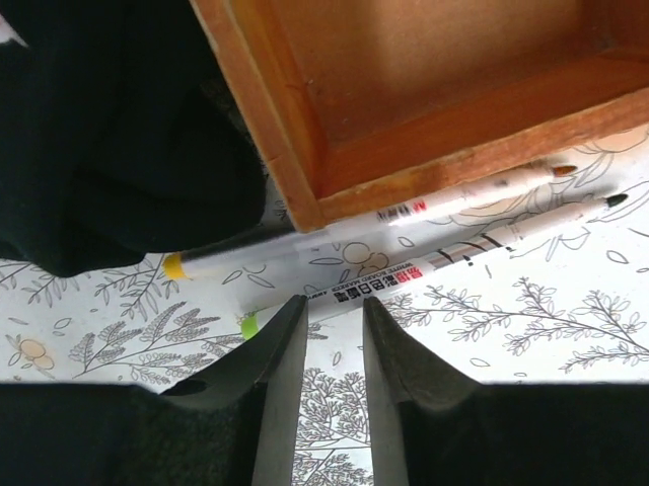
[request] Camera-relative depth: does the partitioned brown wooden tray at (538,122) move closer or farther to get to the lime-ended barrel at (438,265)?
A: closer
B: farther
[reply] B
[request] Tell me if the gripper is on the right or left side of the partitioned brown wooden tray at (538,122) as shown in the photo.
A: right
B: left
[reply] B
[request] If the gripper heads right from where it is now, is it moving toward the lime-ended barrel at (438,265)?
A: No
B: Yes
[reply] B
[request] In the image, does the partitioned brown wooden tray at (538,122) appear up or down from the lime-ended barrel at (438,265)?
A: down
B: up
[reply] B
